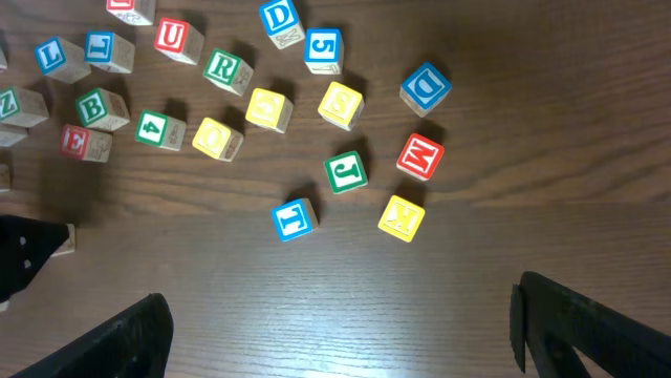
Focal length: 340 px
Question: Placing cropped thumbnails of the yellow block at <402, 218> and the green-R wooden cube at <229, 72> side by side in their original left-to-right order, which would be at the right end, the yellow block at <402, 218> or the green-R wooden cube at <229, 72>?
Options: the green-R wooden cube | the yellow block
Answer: the yellow block

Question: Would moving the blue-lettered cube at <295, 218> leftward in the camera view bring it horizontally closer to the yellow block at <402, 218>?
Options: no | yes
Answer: no

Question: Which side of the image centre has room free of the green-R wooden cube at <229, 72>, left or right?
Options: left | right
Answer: right

